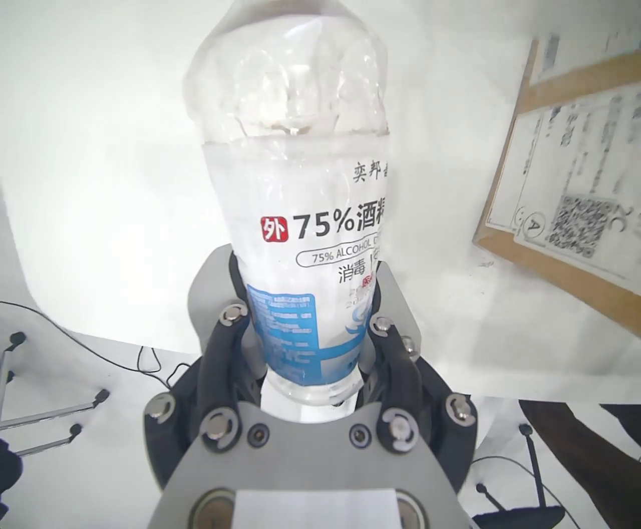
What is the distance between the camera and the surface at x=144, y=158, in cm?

17.2 centimeters

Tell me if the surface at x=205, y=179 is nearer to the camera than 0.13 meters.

no

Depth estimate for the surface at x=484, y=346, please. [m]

0.232 meters

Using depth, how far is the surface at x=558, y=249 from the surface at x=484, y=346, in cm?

15.3 centimeters

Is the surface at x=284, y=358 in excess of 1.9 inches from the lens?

yes

